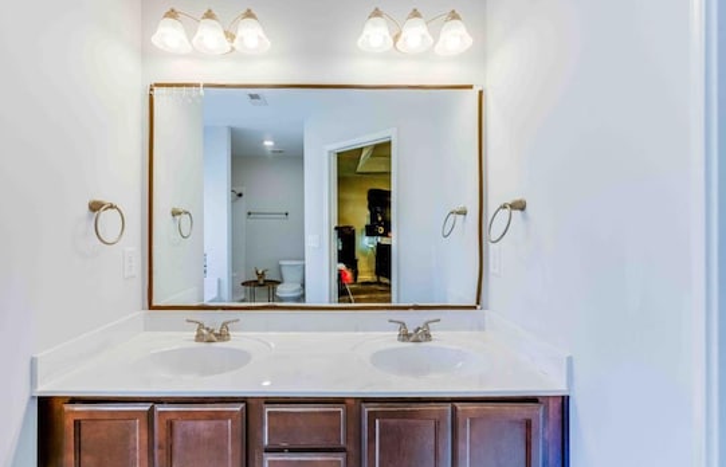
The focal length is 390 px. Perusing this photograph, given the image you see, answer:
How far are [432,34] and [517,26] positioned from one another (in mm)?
414

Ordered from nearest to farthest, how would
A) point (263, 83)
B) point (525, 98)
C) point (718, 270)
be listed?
1. point (718, 270)
2. point (525, 98)
3. point (263, 83)

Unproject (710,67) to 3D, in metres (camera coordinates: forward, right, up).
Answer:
(0.78, 0.66, 0.32)

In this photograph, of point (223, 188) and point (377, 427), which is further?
point (223, 188)

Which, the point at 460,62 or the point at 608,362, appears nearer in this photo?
the point at 608,362

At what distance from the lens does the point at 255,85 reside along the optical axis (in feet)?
5.83

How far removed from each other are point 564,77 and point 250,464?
1.55m

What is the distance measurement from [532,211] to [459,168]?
0.49 metres

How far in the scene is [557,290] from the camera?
4.20 feet

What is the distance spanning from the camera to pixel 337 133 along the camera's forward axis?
186 cm

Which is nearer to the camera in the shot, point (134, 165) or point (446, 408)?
point (446, 408)

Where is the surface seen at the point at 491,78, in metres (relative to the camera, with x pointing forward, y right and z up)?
(1.78, 0.58, 0.70)

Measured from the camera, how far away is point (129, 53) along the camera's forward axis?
1.65 metres

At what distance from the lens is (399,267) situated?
1.86m

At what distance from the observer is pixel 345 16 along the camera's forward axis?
5.91ft

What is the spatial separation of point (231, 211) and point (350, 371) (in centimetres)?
96

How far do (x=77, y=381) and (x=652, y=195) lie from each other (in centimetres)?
168

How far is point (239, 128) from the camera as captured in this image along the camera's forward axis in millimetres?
1841

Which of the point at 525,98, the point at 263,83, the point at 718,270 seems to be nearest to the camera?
the point at 718,270

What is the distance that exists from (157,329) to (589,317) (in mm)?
1721

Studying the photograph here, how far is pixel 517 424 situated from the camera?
1.24m

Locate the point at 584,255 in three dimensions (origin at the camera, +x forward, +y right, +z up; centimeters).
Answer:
(115, 63, -6)

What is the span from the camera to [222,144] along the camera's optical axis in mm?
1851
